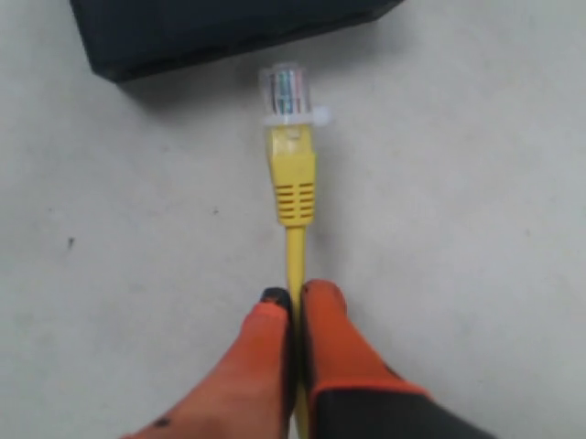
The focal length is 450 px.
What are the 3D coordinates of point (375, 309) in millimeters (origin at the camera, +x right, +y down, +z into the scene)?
(28, 36, 149)

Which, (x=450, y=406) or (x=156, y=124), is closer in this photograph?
(x=156, y=124)

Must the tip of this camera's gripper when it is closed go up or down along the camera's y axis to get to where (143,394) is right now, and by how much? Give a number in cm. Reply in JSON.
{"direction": "down", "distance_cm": 2.6}

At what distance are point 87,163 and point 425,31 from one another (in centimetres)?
10.9

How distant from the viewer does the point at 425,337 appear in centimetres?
15.2

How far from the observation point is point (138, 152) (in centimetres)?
13.3

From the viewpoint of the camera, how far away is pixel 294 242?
11.3cm

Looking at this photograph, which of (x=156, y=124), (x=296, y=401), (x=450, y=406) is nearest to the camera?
(x=296, y=401)

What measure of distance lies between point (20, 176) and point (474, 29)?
0.470ft

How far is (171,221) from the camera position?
0.136 meters

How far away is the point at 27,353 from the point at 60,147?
0.201 ft

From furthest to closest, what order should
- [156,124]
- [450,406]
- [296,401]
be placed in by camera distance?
[450,406]
[156,124]
[296,401]

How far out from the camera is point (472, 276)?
6.01 inches

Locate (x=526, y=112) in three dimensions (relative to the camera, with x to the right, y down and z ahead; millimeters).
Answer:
(77, -29, 149)

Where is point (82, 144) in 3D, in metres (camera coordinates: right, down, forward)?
(-0.060, -0.016, 0.130)

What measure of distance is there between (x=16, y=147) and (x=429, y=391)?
5.91 inches

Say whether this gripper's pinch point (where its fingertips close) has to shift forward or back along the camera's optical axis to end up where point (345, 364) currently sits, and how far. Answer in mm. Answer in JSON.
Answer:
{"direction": "back", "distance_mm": 41}

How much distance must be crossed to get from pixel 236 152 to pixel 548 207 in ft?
0.349

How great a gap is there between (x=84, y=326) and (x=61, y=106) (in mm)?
65

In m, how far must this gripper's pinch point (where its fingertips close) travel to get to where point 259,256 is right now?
0.029

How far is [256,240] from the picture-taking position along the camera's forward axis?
140mm

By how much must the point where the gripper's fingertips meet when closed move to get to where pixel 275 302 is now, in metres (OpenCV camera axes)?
(-0.005, -0.010, -0.015)

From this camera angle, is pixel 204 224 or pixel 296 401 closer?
pixel 296 401

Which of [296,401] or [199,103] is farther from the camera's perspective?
[199,103]

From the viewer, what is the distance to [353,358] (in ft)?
0.266

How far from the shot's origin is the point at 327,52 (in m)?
0.138

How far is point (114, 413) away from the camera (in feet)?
0.458
